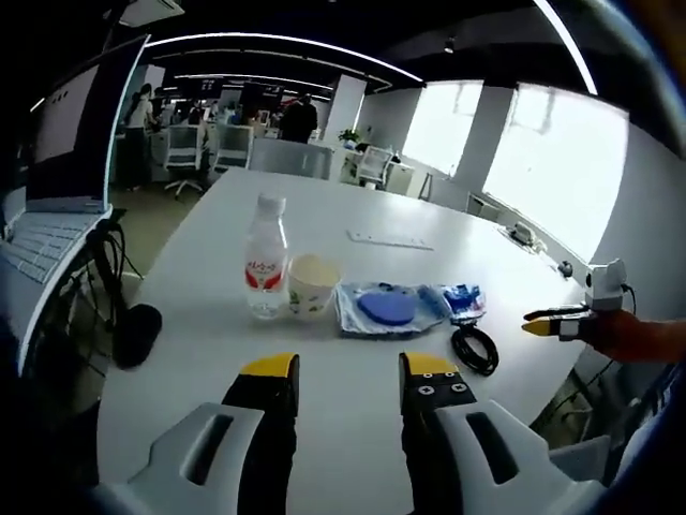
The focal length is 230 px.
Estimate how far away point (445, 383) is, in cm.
7.3
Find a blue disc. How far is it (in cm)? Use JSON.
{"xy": [389, 308], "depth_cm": 37.9}
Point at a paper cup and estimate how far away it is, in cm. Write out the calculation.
Pixel: (313, 276)
Opposite edges: (314, 255), (314, 318)
Span in the image = 318 - 255 = 63 px
True span: about 8.9 cm
Distance from the camera = focal length * true span / span in the image = 230 * 8.9 / 63 = 32.5 cm
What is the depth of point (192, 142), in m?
1.863
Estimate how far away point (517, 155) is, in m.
2.068
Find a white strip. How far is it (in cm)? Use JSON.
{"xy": [399, 70], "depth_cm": 324.5}
